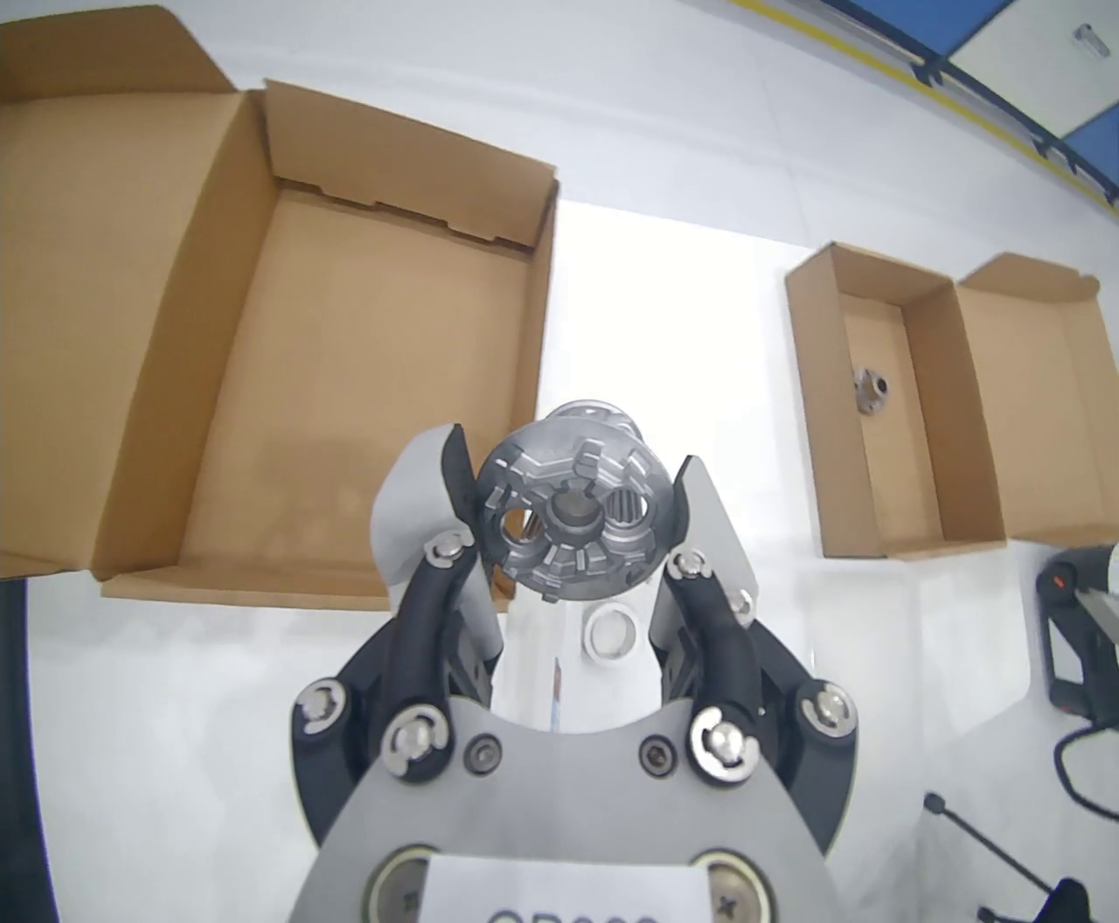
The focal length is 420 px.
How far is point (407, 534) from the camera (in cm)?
10.1
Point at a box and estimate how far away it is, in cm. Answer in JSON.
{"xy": [246, 293], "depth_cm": 30.0}
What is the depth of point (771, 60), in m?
1.403
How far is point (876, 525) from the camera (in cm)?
35.9
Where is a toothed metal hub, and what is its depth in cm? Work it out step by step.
Position in the image: (577, 514)
Endpoints: (521, 428), (624, 590)
Apparent span = sqrt((624 - 521)^2 + (590 - 428)^2) = 192 px
Real span: about 5.8 cm
Depth = focal length * real span / apparent span = 420 * 5.8 / 192 = 12.7 cm
